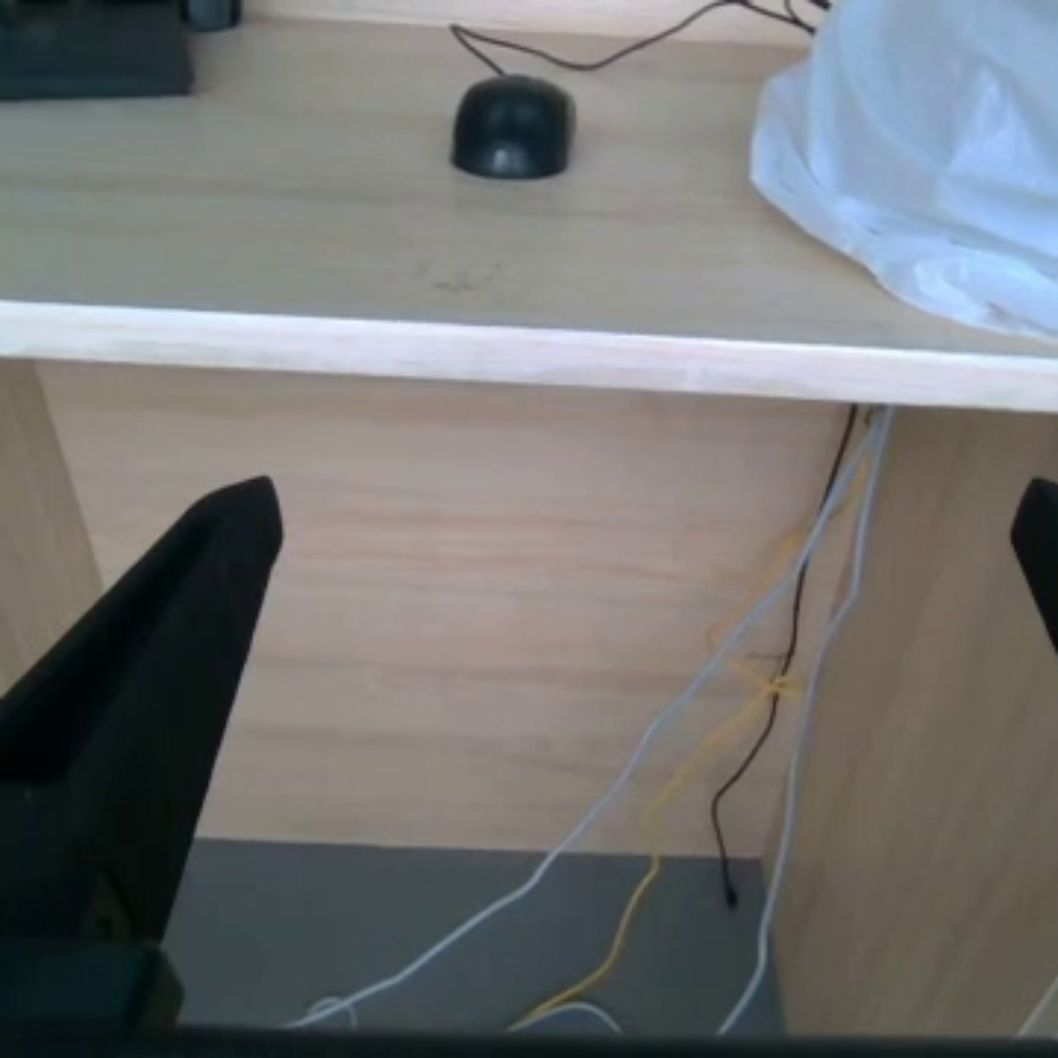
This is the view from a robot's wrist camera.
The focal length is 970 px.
Edge to edge, how wide is the black computer mouse? -> 0.050 m
What's the depth of the black computer mouse in this frame? -> 0.411 m
